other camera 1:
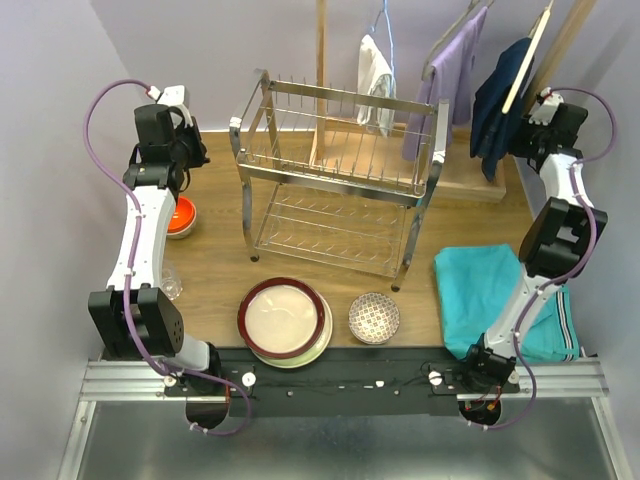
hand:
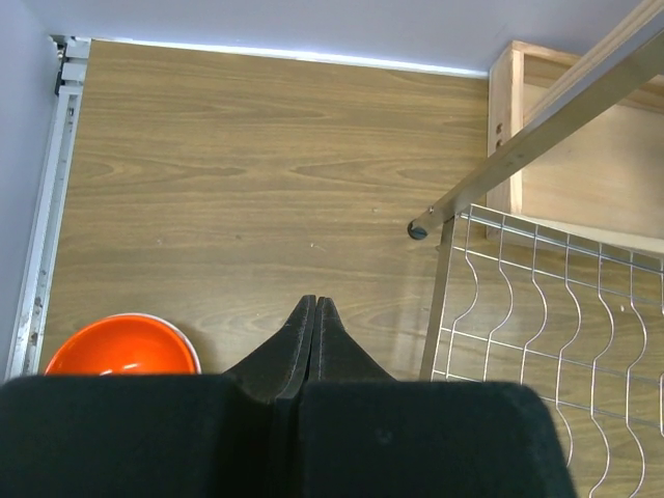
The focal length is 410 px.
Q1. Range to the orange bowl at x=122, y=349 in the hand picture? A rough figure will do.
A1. 0.33 metres

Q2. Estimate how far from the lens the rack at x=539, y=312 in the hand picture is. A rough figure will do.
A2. 0.46 metres

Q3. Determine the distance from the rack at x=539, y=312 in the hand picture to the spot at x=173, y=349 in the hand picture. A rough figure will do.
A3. 0.39 metres

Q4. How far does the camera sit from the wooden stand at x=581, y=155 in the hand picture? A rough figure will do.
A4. 0.51 metres

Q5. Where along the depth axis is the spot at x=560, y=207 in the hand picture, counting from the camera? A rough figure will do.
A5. 0.49 metres

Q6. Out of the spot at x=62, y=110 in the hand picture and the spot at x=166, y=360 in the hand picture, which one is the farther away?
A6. the spot at x=62, y=110 in the hand picture

